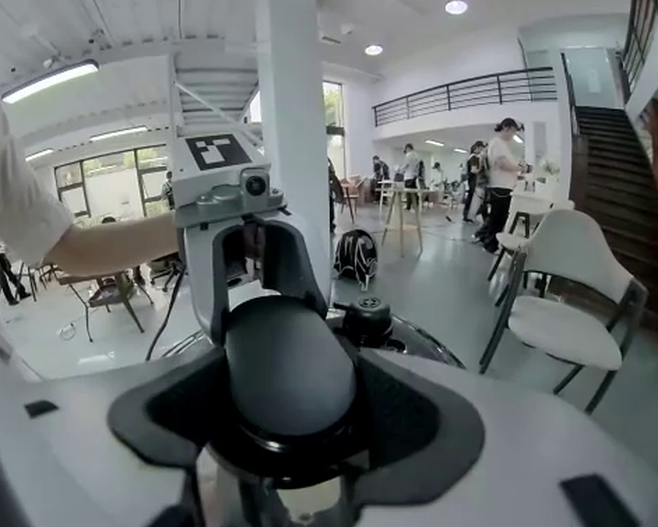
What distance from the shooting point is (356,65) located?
4867 mm

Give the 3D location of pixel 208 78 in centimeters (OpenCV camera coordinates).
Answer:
(-72.2, -118.6, 91.9)

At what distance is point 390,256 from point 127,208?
6090 millimetres

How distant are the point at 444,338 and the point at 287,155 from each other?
142.1 cm

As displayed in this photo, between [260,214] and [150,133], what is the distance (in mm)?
5879

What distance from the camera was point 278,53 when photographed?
633mm

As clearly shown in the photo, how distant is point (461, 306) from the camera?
1.594 m

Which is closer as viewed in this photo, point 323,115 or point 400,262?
point 323,115

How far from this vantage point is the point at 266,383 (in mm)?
69

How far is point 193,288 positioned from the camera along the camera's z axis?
0.115 m

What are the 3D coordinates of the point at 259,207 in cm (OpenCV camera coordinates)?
(-6.1, -4.9, 17.4)

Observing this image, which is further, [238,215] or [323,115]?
[323,115]

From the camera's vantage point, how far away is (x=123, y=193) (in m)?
3.617

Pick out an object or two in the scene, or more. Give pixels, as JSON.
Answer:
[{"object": "black valve knob", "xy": [366, 318]}]

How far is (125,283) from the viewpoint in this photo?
1.317 metres

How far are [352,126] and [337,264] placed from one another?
5919 millimetres

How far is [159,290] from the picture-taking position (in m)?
2.058

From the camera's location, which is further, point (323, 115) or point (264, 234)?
point (323, 115)
